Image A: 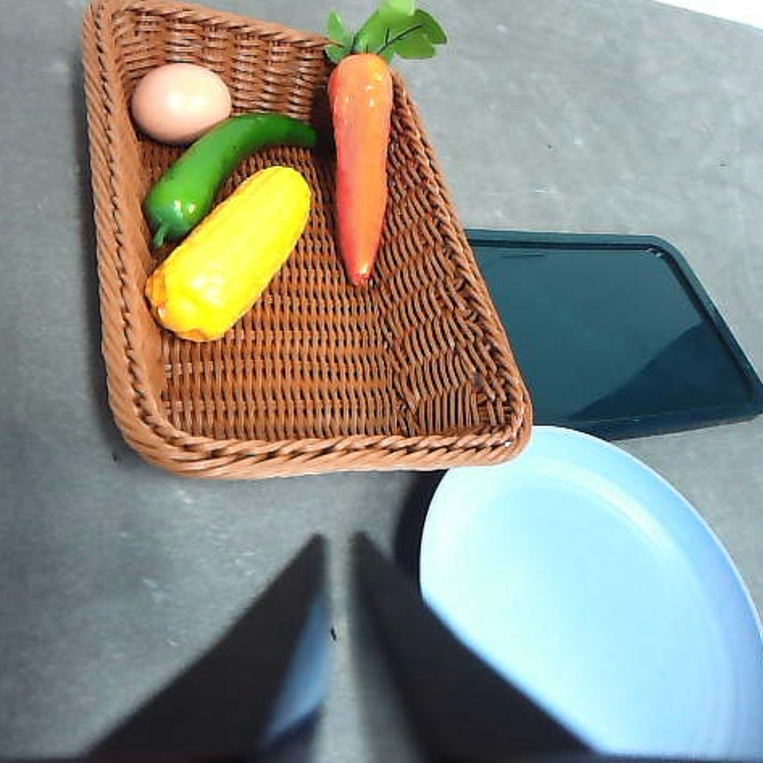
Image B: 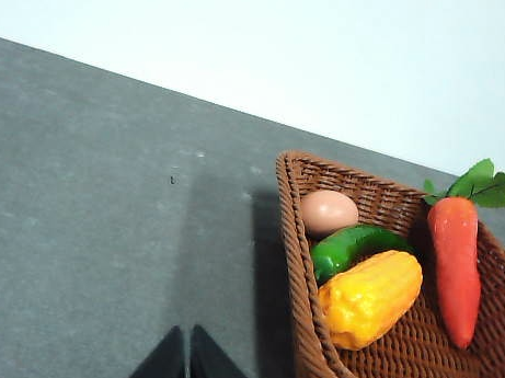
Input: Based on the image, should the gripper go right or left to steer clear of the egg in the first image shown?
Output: right
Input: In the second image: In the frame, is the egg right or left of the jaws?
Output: right
